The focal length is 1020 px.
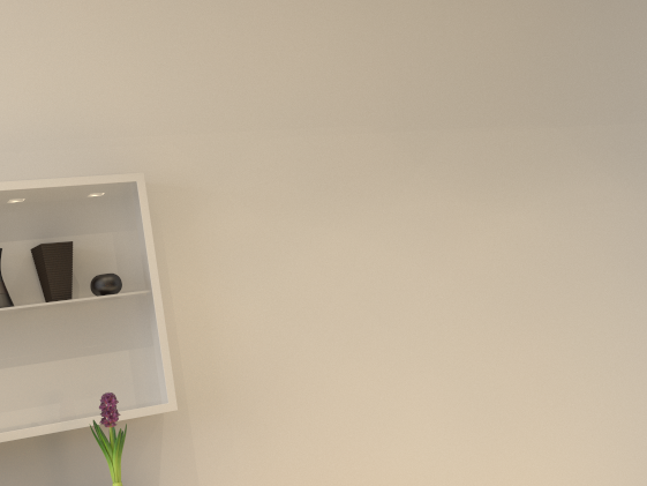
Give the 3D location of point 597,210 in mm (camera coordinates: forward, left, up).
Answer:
(5210, -1403, 165)

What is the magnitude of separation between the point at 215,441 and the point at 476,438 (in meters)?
1.26

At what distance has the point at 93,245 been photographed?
12.6ft

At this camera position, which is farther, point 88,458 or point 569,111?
point 569,111

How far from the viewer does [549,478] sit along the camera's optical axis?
4801 mm

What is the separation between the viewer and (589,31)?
17.7 feet

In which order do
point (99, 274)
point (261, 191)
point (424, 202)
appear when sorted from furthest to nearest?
1. point (424, 202)
2. point (261, 191)
3. point (99, 274)

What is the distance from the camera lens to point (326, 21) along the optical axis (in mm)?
4664

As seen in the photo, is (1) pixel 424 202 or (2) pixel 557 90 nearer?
(1) pixel 424 202

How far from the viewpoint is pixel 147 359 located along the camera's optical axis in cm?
386

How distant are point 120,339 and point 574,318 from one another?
2328 mm

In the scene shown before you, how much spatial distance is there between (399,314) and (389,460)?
0.64 m

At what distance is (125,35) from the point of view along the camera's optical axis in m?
4.22

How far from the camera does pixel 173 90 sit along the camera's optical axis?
4271 millimetres

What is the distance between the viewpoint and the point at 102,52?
13.6 ft

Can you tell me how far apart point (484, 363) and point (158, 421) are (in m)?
1.58

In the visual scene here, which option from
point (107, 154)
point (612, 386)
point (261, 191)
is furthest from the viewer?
point (612, 386)

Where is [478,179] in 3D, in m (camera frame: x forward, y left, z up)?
(4.90, -0.74, 0.30)

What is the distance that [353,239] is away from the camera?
454cm

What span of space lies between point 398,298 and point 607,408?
4.18ft

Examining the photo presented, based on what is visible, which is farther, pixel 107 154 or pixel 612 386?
pixel 612 386

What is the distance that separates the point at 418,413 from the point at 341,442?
400 millimetres

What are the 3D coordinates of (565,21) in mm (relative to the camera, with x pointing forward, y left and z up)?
(5324, -1267, 1159)
